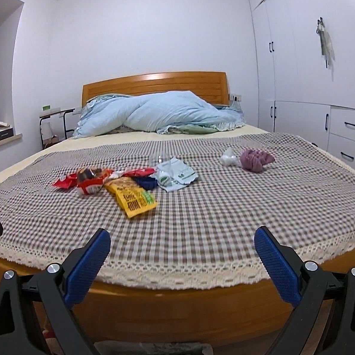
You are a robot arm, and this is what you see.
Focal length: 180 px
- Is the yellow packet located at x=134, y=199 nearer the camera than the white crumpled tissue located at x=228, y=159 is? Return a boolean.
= true
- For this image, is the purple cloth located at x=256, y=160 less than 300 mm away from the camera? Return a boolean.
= false
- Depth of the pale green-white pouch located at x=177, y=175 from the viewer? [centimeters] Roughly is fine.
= 52
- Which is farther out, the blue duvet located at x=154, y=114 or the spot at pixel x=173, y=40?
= spot at pixel x=173, y=40
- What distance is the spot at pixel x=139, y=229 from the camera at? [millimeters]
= 292
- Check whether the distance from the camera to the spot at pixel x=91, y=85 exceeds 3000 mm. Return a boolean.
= false
